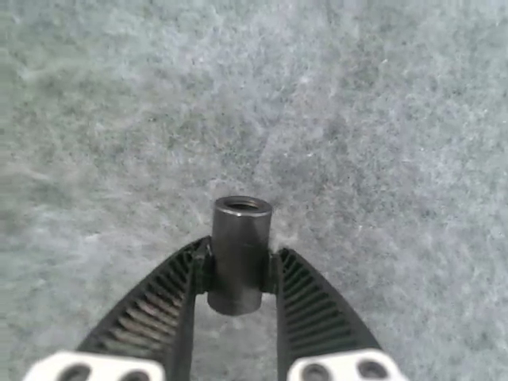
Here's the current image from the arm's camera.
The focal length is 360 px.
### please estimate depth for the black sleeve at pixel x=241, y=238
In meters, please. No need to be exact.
0.12 m

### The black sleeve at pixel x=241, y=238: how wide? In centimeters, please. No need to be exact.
2 cm

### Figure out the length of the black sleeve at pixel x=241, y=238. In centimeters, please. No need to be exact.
4 cm

